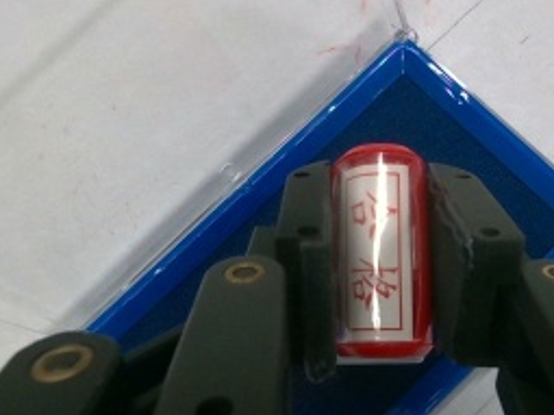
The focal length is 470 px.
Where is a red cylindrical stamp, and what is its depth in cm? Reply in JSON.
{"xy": [379, 172], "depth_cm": 10.5}
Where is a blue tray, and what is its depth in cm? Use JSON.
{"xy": [405, 105], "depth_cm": 13.9}
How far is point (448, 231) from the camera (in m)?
0.093
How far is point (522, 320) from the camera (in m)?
0.077
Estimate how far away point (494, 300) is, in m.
0.085
